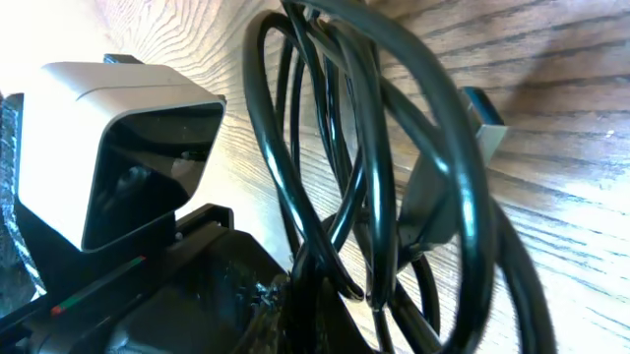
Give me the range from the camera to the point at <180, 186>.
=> Looks like 4.0 inches.
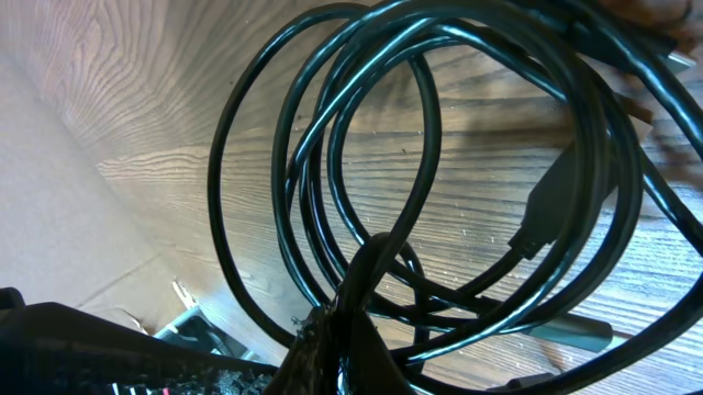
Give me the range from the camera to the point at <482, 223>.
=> Looks like 6.0 inches.
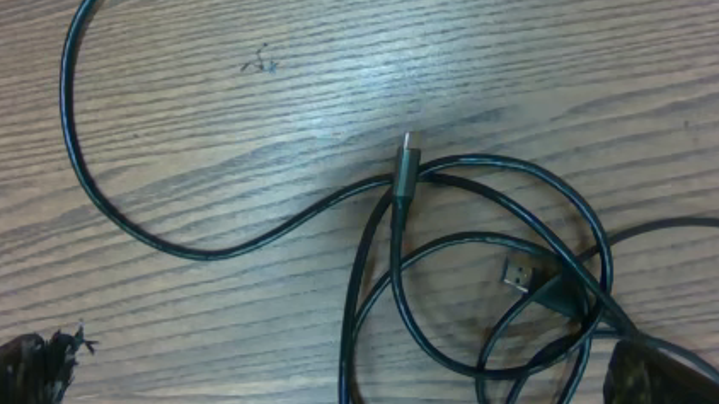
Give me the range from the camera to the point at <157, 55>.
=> Looks like 10.7 inches.
